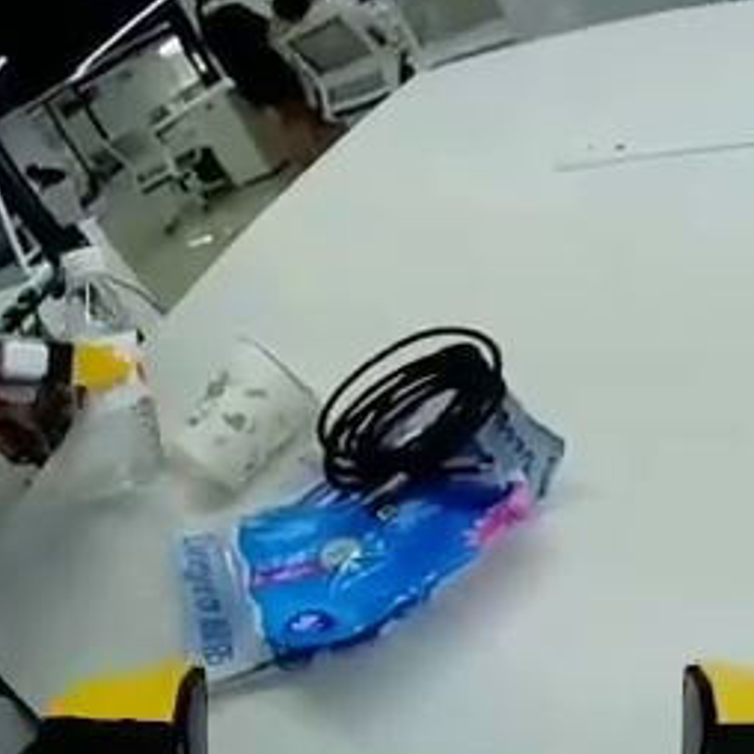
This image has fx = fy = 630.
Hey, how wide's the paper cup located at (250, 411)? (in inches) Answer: 3.2 in
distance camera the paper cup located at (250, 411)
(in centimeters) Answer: 36.5 cm
